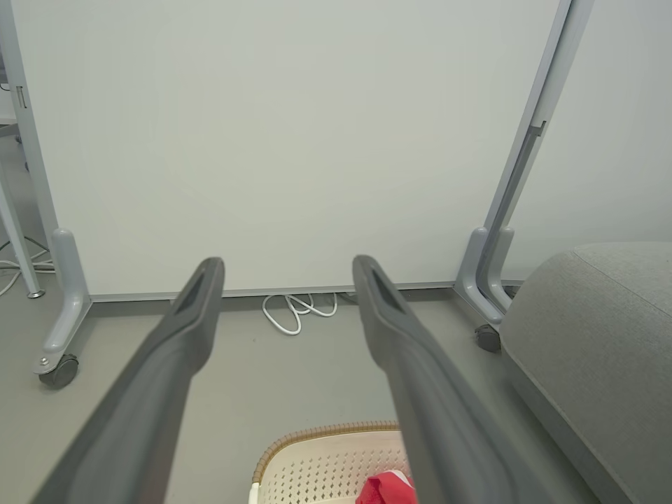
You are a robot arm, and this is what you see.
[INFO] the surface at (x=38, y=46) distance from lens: 47.9 cm
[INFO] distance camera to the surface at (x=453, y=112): 73.0 cm
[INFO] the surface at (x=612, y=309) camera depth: 52.1 cm
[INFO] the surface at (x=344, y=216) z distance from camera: 78.7 cm
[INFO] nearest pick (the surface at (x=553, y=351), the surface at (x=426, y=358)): the surface at (x=426, y=358)
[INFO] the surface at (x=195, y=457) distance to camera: 54.3 cm
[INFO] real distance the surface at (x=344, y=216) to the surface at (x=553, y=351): 45.8 cm
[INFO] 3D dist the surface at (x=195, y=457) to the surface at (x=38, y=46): 72.8 cm
